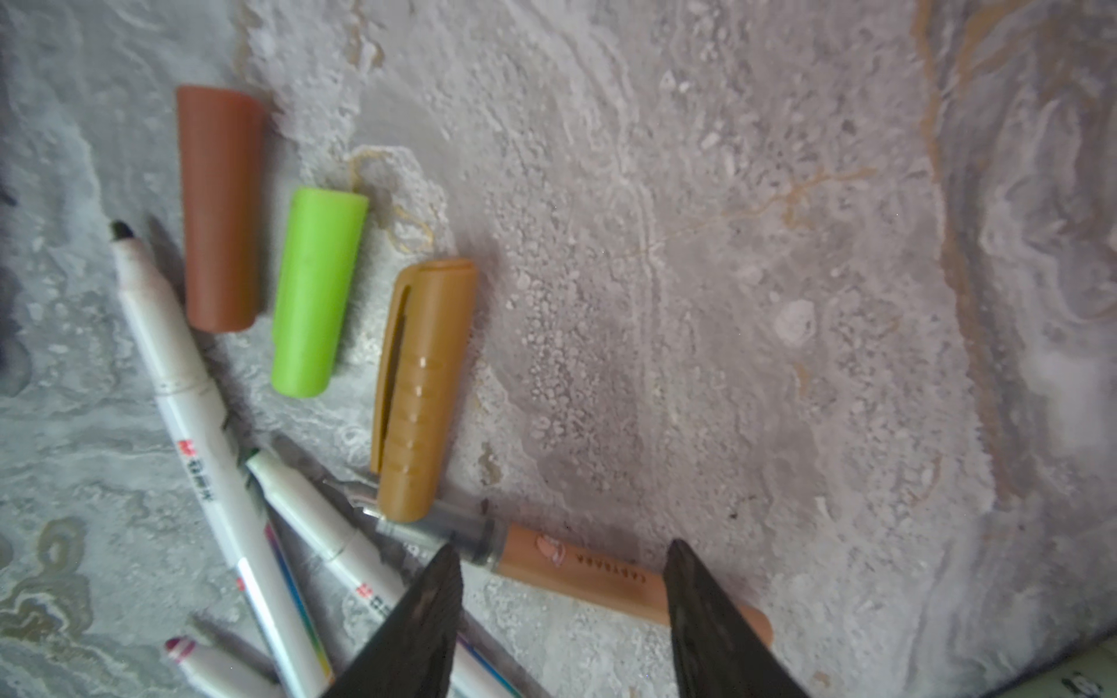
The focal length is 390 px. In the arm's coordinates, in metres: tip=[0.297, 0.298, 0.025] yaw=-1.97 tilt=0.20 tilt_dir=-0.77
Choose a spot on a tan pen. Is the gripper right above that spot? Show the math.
Tan pen: pixel (521, 554)
Where the gripper would land: (557, 525)
Error right in the image ≈ -0.010 m
Error up in the image ≈ -0.002 m
Image right, in the arm's axes = (cos(yaw), sin(yaw)) = (cos(-1.97), sin(-1.97)) = (-0.389, -0.921)
Image up, in the arm's axes = (-sin(yaw), cos(yaw)) = (0.921, -0.389)
Move = error right * image right + error up * image up = -0.010 * (-0.389, -0.921) + (-0.002) * (0.921, -0.389) = (0.002, 0.010) m
Target = tip + move = (0.297, 0.298) + (0.002, 0.010) = (0.299, 0.308) m
Distance to move = sqrt(0.002^2 + 0.010^2) = 0.010 m
Lined up (within 0.02 m)? 0.010 < 0.02, so yes
